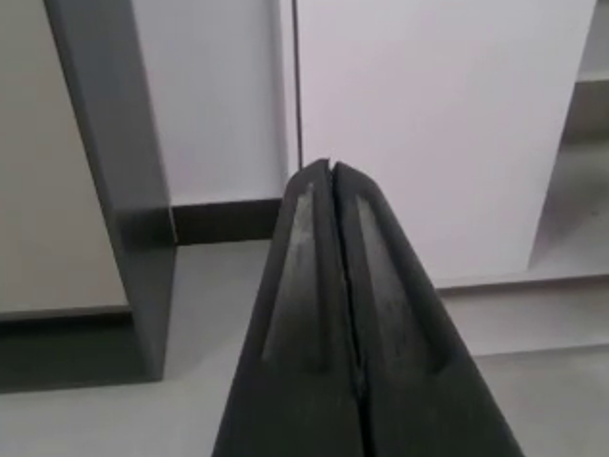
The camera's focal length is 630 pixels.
> Please report the distance between the lens and the surface at (390, 114).
59.1 cm
> how far behind the surface at (219, 369), depth-wise, is the surface at (185, 212)?
15.6 cm
> Who's farther from the camera here, the surface at (102, 216) or the surface at (540, 434)?
the surface at (540, 434)
> Work out how far the surface at (93, 162) is from the camera's viewpoint.
59.2 cm
> what depth is the surface at (433, 208) at
66.6 cm
> Checking: how far is the surface at (433, 208) from the surface at (102, 216)?
34.2 cm
